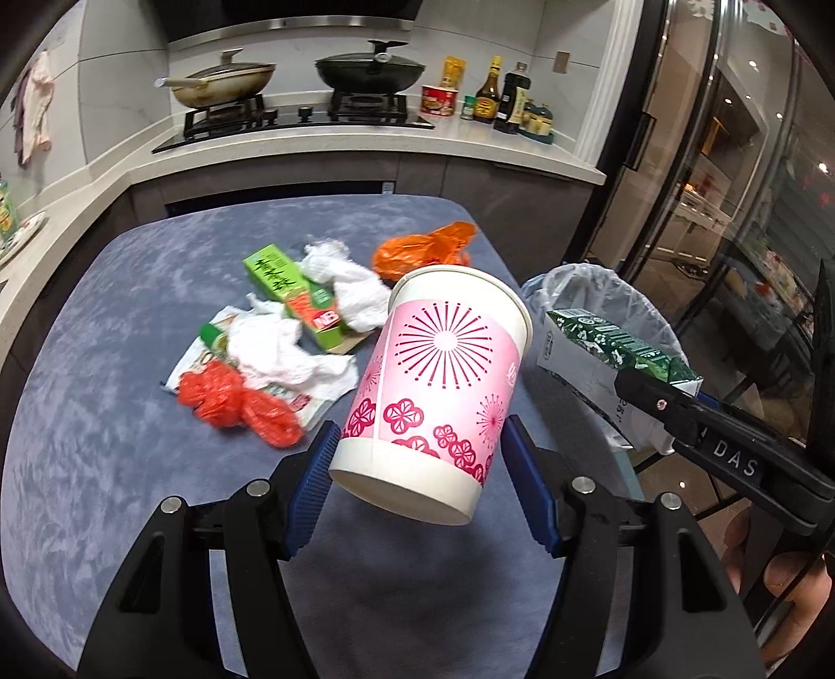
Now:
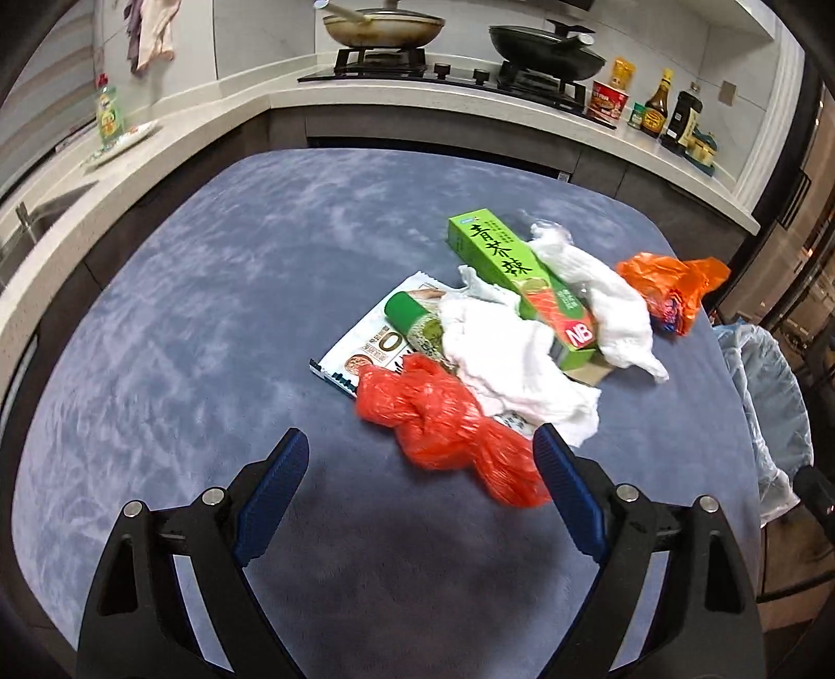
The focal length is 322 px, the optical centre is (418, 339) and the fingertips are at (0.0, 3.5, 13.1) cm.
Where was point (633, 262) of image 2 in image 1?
[381, 250]
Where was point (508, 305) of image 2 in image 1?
[275, 313]
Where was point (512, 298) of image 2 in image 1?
[278, 307]
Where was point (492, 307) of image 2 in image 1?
[263, 317]
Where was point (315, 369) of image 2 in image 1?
[163, 387]
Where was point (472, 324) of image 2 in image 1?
[244, 332]
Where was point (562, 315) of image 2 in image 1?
[313, 309]
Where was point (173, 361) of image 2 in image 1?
[85, 408]
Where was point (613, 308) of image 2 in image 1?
[349, 291]
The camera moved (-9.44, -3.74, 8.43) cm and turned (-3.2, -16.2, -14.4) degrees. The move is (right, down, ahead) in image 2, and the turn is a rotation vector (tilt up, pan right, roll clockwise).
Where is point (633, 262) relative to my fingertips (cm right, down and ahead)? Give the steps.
Match in image 1: (381, 250)
Lens distortion: too large to triangulate
Depth ≈ 20.4 cm
Right of the camera ≈ 16.7 cm
Down from the camera ≈ -6.0 cm
Offset = (right, down, depth) - fingertips = (16.7, -6.0, 20.4) - (0.0, 3.5, 13.1) = (16.7, -9.5, 7.3) cm
Between the fingers? no
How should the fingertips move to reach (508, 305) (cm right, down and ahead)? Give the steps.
Match in image 1: (275, 313)
Lens distortion: too large to triangulate
Depth ≈ 20.0 cm
Right of the camera = (x - centre x) · depth / focal length = (508 - 418) · 20.0 / 322 = 5.6 cm
Down from the camera = (y - centre y) · depth / focal length = (305 - 339) · 20.0 / 322 = -2.1 cm
Offset = (right, down, depth) - fingertips = (5.6, -2.1, 20.0) - (0.0, 3.5, 13.1) = (5.6, -5.6, 6.9) cm
Between the fingers? no
